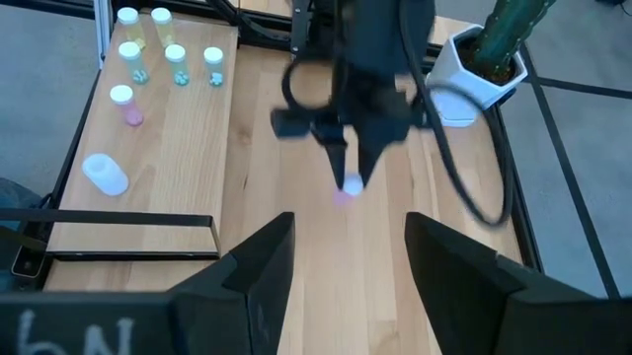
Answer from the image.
Question: Distance, point (355, 80) to the cap at (354, 183)?
A. 0.217 m
B. 0.129 m
Answer: B

Question: Farther one, point (562, 271) or the cap at (354, 183)?
A. the cap at (354, 183)
B. point (562, 271)
Answer: B

Question: Does point (442, 319) lie farther from the camera than point (603, 115)?
A. No
B. Yes
Answer: A

Question: How much more remote from the camera is point (111, 191) than point (355, 80)?
A. 0.159 m
B. 0.063 m
C. 0.040 m
D. 0.100 m
Answer: D

Question: Tell me how far it is between point (111, 191) and point (603, 115).
A. 2.004 m
B. 4.185 m
C. 2.896 m
Answer: C

